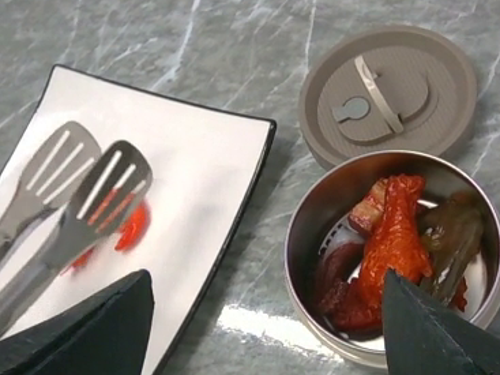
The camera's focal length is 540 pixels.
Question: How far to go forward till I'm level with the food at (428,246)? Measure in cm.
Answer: 8.6 centimeters in the pointing direction.

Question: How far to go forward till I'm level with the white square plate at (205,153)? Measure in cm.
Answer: 19.2 centimeters in the pointing direction.

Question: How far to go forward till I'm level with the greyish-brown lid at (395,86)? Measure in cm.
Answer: 21.1 centimeters in the pointing direction.

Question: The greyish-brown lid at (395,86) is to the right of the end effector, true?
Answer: Yes.

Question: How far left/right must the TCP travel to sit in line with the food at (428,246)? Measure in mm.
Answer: It's 80 millimeters right.

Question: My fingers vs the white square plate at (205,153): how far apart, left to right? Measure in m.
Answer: Something like 0.050 meters left.

